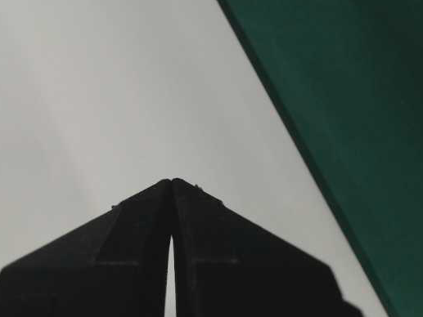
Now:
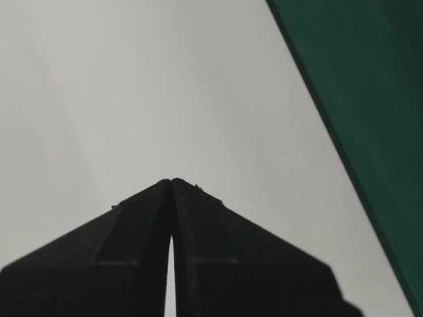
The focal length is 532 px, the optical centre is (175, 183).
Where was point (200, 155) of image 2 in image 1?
[146, 144]
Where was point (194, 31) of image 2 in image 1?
[129, 14]
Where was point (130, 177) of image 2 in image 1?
[74, 174]
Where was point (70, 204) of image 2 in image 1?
[14, 207]
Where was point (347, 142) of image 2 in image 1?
[297, 118]
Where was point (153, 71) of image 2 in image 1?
[90, 60]
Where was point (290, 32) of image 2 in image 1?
[231, 7]
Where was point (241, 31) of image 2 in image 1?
[179, 10]
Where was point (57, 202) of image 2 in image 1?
[0, 206]
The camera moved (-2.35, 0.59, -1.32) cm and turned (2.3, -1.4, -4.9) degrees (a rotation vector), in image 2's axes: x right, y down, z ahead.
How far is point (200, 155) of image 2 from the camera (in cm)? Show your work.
Match in image 1: (146, 144)
Lens distortion: small
With the camera's turn undone = (146, 144) rotated by (-2.3, 1.4, 4.9) degrees = (162, 164)
Disparity in x = 162 - 200 = -38 px
Pixels from centre = 162 - 175 = -13 px
Depth = (focal length × move right - pixels from centre × move ahead) / disparity = (532 × (-2.35) - (-13) × (-1.32)) / (-38) = (-1250.2 - 17.16) / (-38) = -1267.36 / (-38) = 33.4 cm
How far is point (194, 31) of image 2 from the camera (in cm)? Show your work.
Match in image 1: (129, 14)
Lens distortion: small
With the camera's turn undone = (129, 14) rotated by (-2.3, 1.4, 4.9) degrees = (156, 35)
Disparity in x = 156 - 194 = -38 px
Pixels from centre = 156 - 175 = -19 px
Depth = (focal length × move right - pixels from centre × move ahead) / disparity = (532 × (-2.35) - (-19) × (-1.32)) / (-38) = (-1250.2 - 25.08) / (-38) = -1275.28 / (-38) = 33.6 cm
